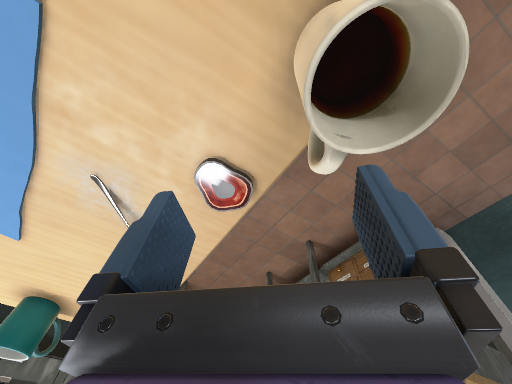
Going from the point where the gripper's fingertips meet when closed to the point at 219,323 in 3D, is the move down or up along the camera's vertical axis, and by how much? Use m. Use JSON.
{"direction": "down", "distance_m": 0.026}

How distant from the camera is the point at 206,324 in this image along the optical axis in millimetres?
60

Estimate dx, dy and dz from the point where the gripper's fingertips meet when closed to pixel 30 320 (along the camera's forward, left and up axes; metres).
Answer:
(0.336, 0.455, -0.248)

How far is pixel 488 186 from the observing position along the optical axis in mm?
1327

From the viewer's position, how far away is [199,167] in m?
0.272

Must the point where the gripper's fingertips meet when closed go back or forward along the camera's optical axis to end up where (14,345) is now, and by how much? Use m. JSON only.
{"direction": "forward", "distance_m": 0.303}

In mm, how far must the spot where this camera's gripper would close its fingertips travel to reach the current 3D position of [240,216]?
201

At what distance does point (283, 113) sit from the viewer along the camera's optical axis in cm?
23.6

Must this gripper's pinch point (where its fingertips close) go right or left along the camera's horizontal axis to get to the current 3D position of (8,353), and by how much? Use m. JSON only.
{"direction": "left", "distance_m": 0.504}

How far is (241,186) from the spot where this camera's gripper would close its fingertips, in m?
0.158

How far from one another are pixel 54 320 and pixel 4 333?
0.090 metres

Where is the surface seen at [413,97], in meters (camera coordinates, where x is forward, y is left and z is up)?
(0.149, -0.100, 0.060)

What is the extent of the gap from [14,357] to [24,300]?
108 millimetres

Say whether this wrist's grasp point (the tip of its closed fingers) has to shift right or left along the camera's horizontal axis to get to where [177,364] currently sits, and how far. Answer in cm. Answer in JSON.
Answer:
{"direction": "left", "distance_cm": 2.3}

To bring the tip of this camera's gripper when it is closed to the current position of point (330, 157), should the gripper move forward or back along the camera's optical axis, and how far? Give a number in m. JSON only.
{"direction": "forward", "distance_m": 0.030}

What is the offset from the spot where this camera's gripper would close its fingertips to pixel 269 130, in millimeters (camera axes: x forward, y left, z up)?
(117, -9, 73)

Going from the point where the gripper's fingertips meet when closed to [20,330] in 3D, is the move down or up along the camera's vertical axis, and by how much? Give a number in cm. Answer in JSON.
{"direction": "down", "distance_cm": 25.8}

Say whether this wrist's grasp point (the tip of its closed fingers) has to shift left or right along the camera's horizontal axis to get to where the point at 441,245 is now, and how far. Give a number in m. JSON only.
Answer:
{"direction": "right", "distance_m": 0.052}

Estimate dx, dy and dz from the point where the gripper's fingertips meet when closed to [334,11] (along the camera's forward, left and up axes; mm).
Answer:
(0, -39, 109)
